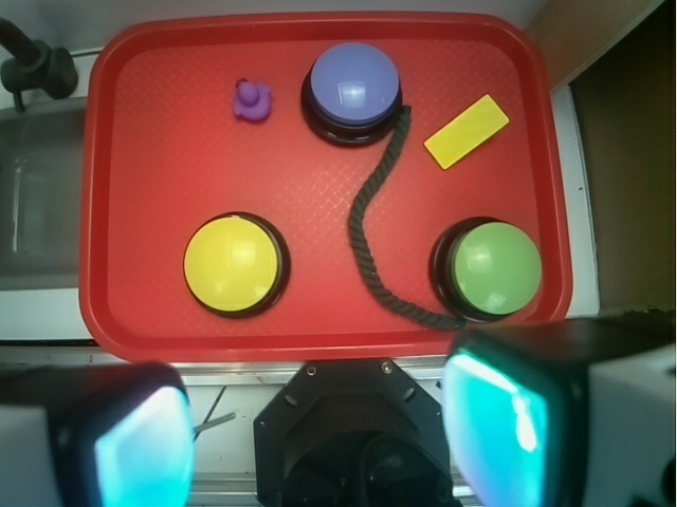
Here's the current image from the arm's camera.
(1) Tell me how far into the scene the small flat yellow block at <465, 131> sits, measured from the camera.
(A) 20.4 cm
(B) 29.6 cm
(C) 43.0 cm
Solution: (B)
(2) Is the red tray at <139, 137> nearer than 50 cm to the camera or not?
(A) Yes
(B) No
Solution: (A)
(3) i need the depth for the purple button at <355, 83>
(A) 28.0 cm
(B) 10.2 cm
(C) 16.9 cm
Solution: (A)
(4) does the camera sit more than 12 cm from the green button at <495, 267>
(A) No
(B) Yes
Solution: (B)
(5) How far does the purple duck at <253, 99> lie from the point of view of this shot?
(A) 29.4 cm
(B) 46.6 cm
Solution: (A)
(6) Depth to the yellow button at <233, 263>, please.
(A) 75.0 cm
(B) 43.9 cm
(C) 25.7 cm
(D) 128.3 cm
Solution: (C)
